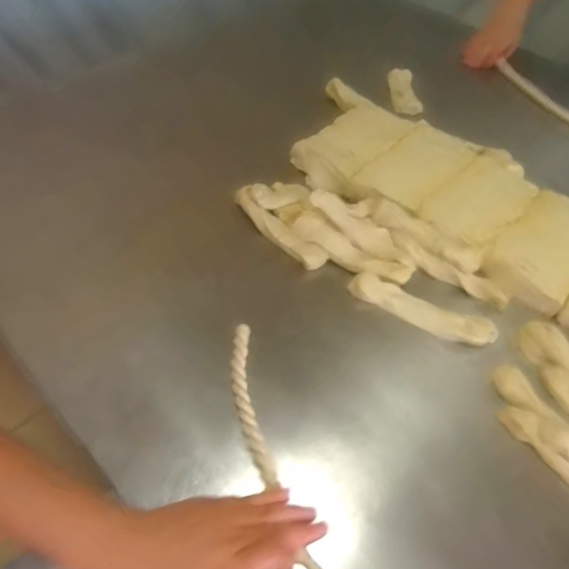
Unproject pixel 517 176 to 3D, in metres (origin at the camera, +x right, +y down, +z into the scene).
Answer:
(0.342, -0.159, 0.694)

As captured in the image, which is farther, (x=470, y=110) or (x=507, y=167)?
(x=470, y=110)

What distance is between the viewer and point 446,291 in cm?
59.9

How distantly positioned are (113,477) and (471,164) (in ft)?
2.026

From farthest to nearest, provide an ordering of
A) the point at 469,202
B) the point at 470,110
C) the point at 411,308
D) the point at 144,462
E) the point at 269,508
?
the point at 470,110, the point at 469,202, the point at 411,308, the point at 144,462, the point at 269,508

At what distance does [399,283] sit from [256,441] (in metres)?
0.258

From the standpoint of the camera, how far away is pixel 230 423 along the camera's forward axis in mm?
458

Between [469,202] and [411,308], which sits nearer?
[411,308]

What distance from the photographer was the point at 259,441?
1.437ft

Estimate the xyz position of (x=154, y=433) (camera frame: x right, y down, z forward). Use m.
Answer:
(-0.124, 0.143, 0.453)

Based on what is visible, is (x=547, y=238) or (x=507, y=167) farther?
(x=507, y=167)

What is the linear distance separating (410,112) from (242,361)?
585 millimetres

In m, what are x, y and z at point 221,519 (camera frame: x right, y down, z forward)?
(-0.051, 0.190, 0.382)

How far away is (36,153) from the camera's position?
0.800m

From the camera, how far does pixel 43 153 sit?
31.82 inches

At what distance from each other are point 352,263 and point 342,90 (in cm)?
38.5

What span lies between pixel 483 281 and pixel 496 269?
22 millimetres

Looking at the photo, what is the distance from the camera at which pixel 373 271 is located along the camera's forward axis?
1.878 feet

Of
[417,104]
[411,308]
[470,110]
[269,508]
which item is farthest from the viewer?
[470,110]

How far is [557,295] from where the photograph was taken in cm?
57.4

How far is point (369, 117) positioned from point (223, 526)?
61.7 centimetres

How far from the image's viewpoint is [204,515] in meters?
0.382

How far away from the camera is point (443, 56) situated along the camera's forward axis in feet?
3.691
